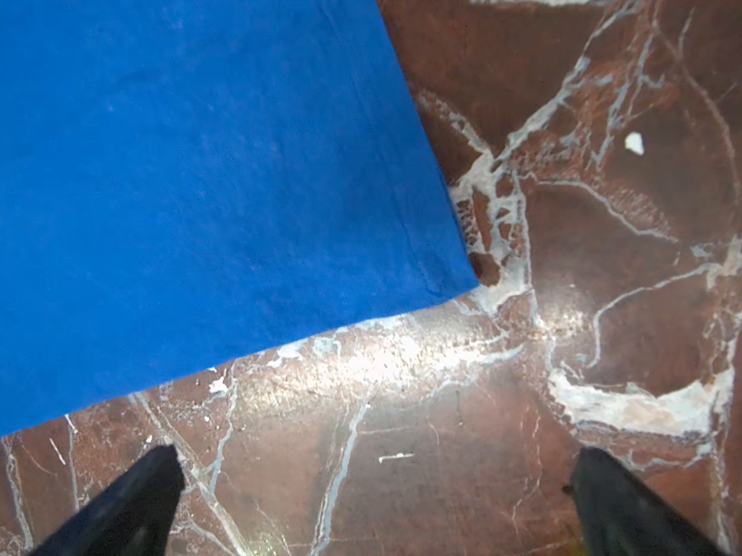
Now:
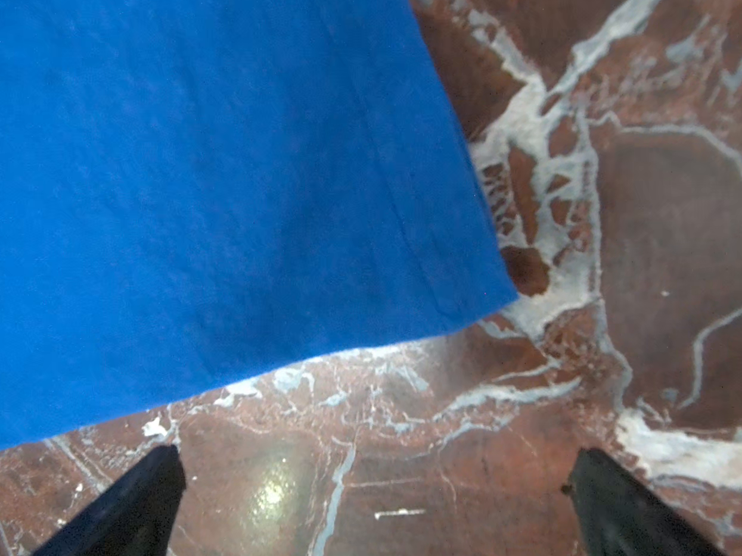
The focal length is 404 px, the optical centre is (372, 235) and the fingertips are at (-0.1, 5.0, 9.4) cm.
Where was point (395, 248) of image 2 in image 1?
[402, 249]
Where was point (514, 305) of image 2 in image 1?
[477, 291]
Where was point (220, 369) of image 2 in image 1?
[278, 332]
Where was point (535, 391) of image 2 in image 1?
[493, 355]
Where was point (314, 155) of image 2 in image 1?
[354, 189]
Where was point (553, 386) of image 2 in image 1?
[505, 351]
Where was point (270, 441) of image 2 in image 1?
[305, 395]
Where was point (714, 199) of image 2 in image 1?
[594, 226]
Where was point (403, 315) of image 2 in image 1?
[406, 294]
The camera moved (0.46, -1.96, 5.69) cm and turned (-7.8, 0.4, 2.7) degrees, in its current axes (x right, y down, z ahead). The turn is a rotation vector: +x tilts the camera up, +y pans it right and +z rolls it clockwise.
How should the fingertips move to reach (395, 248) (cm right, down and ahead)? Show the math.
Match in image 1: (402, 249)
Lens distortion: small
With the camera's turn undone = (402, 249) rotated by (7.8, -0.4, -2.7) degrees = (399, 193)
Disparity in y = 193 - 248 = -55 px
Pixels from centre = 193 - 235 = -42 px
Depth = (focal length * move down - pixels from centre * move ahead) / disparity = (404 * (-1.96) - (-42) * 5.69) / (-55) = (-791.84 - (-238.98)) / (-55) = -552.86 / (-55) = 10.1 cm
Right of the camera = (x - centre x) * depth / focal length = (395 - 372) * 10.1 / 404 = 0.6 cm
Down from the camera = (y - centre y) * depth / focal length = (248 - 235) * 10.1 / 404 = 0.3 cm
From the fingertips = (right, down, depth) - fingertips = (0.6, 0.3, 10.1) - (-0.1, 5.0, 9.4) = (0.7, -4.7, 0.7) cm
Would closing now pinch that exact spot? no
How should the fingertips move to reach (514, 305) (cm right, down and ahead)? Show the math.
Match in image 1: (477, 291)
Lens distortion: small
With the camera's turn undone = (477, 291) rotated by (7.8, -0.4, -2.7) degrees = (474, 231)
Disparity in y = 231 - 305 = -74 px
Pixels from centre = 231 - 235 = -4 px
Depth = (focal length * move down - pixels from centre * move ahead) / disparity = (404 * (-1.96) - (-4) * 5.69) / (-74) = (-791.84 - (-22.76)) / (-74) = -769.08 / (-74) = 10.4 cm
Right of the camera = (x - centre x) * depth / focal length = (514 - 372) * 10.4 / 404 = 3.7 cm
Down from the camera = (y - centre y) * depth / focal length = (305 - 235) * 10.4 / 404 = 1.8 cm
From the fingertips = (right, down, depth) - fingertips = (3.7, 1.8, 10.4) - (-0.1, 5.0, 9.4) = (3.8, -3.2, 1.0) cm
Would closing now pinch that exact spot? no
